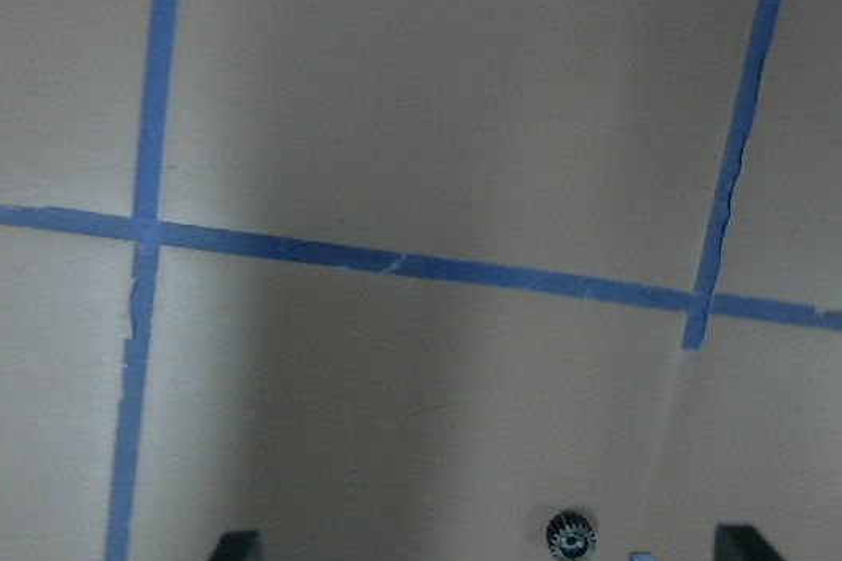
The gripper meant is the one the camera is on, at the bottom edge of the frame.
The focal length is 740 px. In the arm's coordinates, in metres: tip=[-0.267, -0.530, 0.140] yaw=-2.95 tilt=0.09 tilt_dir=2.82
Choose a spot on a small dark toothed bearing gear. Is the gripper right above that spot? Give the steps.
Small dark toothed bearing gear: pixel (571, 537)
Spot straight below the gripper: (425, 349)
Error right in the picture: about 0.067 m
Error up in the picture: about -0.094 m
Picture right, in the arm's axes = (cos(yaw), sin(yaw)) = (cos(-2.95), sin(-2.95)) = (-0.982, -0.190)
Picture up, in the arm's axes = (-sin(yaw), cos(yaw)) = (0.190, -0.982)
Move = error right * picture right + error up * picture up = 0.067 * (-0.982, -0.190) + (-0.094) * (0.190, -0.982) = (-0.084, 0.080) m
Target = tip + move = (-0.267, -0.530) + (-0.084, 0.080) = (-0.351, -0.450) m
Distance to move = sqrt((-0.084)^2 + 0.080^2) = 0.116 m
Lined up (within 0.02 m)? 0.116 >= 0.02, so no
